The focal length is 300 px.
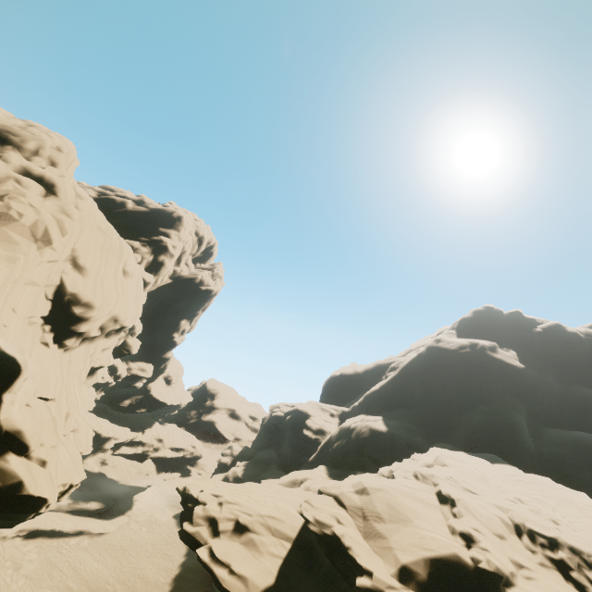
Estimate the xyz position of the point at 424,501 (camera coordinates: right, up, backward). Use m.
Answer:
(7.05, -11.33, -16.30)

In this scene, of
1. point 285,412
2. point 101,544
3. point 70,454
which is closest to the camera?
point 70,454

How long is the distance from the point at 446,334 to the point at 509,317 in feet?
51.2

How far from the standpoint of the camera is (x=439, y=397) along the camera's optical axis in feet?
151

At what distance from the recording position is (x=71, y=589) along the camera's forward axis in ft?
91.7

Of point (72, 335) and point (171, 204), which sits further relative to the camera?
point (171, 204)

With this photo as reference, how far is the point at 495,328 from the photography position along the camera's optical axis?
58.4 metres

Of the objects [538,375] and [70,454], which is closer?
[70,454]

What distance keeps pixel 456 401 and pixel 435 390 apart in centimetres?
318

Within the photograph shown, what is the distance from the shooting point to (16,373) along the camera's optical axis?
10.5 m

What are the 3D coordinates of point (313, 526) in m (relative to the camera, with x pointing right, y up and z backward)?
(0.85, -11.42, -14.65)

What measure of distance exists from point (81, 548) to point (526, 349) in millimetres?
69204

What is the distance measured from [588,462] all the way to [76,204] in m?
58.4

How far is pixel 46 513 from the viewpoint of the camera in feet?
115

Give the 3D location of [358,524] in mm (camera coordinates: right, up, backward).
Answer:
(3184, -11627, -15094)

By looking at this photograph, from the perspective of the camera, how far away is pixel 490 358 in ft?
150

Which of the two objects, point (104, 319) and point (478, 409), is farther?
point (478, 409)

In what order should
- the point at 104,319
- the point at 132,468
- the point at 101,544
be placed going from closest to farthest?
the point at 104,319, the point at 101,544, the point at 132,468

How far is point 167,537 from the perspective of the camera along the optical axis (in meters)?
37.2

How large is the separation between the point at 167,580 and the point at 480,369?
4723cm

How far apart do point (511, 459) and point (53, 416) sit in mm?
45099

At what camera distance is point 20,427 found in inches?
438

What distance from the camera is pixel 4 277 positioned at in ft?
49.9
